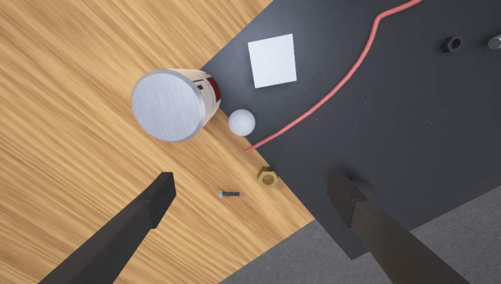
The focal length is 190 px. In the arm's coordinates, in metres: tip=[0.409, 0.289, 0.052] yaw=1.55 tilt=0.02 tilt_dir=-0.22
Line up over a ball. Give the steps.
Ball: at (241, 122)
Where the gripper would land: (251, 127)
Offset right in the picture ~ -0.013 m
Offset up in the picture ~ 0.009 m
Picture right, in the arm's axes = (cos(yaw), sin(yaw)) = (cos(1.55), sin(1.55)) = (0.021, 1.000)
Picture up, in the arm's axes = (-sin(yaw), cos(yaw)) = (-1.000, 0.021)
Move = offset right * picture right + offset up * picture up = -0.013 * (0.021, 1.000) + 0.009 * (-1.000, 0.021) = (-0.009, -0.013) m
New position = tip + move = (0.409, 0.289) + (-0.009, -0.013) = (0.400, 0.276) m
Distance to move = sqrt((-0.009)**2 + (-0.013)**2) = 0.016 m
Lined up to begin with (within 0.02 m)? 0.016 < 0.02, so yes
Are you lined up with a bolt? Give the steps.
Bolt: at (228, 193)
Where the gripper would land: (251, 127)
Offset right in the picture ~ -0.042 m
Offset up in the picture ~ -0.130 m
Picture right, in the arm's axes = (cos(yaw), sin(yaw)) = (cos(1.55), sin(1.55)) = (0.021, 1.000)
Picture up, in the arm's axes = (-sin(yaw), cos(yaw)) = (-1.000, 0.021)
Move = offset right * picture right + offset up * picture up = -0.042 * (0.021, 1.000) + (-0.130) * (-1.000, 0.021) = (0.129, -0.045) m
New position = tip + move = (0.409, 0.289) + (0.129, -0.045) = (0.538, 0.244) m
Distance to move = sqrt(0.129**2 + (-0.045)**2) = 0.137 m
Lined up (within 0.02 m)? 0.137 >= 0.02, so no
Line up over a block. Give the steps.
Block: at (273, 61)
Where the gripper would land: (251, 127)
Offset right in the picture ~ 0.026 m
Offset up in the picture ~ 0.087 m
Picture right, in the arm's axes = (cos(yaw), sin(yaw)) = (cos(1.55), sin(1.55)) = (0.021, 1.000)
Picture up, in the arm's axes = (-sin(yaw), cos(yaw)) = (-1.000, 0.021)
Move = offset right * picture right + offset up * picture up = 0.026 * (0.021, 1.000) + 0.087 * (-1.000, 0.021) = (-0.086, 0.028) m
New position = tip + move = (0.409, 0.289) + (-0.086, 0.028) = (0.323, 0.317) m
Distance to move = sqrt((-0.086)**2 + 0.028**2) = 0.090 m
Lined up to begin with (within 0.02 m)? 0.090 >= 0.02, so no
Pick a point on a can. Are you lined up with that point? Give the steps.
Can: at (174, 103)
Where the gripper would land: (251, 127)
Offset right in the picture ~ -0.074 m
Offset up in the picture ~ 0.047 m
Picture right, in the arm's axes = (cos(yaw), sin(yaw)) = (cos(1.55), sin(1.55)) = (0.021, 1.000)
Picture up, in the arm's axes = (-sin(yaw), cos(yaw)) = (-1.000, 0.021)
Move = offset right * picture right + offset up * picture up = -0.074 * (0.021, 1.000) + 0.047 * (-1.000, 0.021) = (-0.049, -0.073) m
New position = tip + move = (0.409, 0.289) + (-0.049, -0.073) = (0.360, 0.216) m
Distance to move = sqrt((-0.049)**2 + (-0.073)**2) = 0.088 m
Lined up (within 0.02 m)? 0.088 >= 0.02, so no
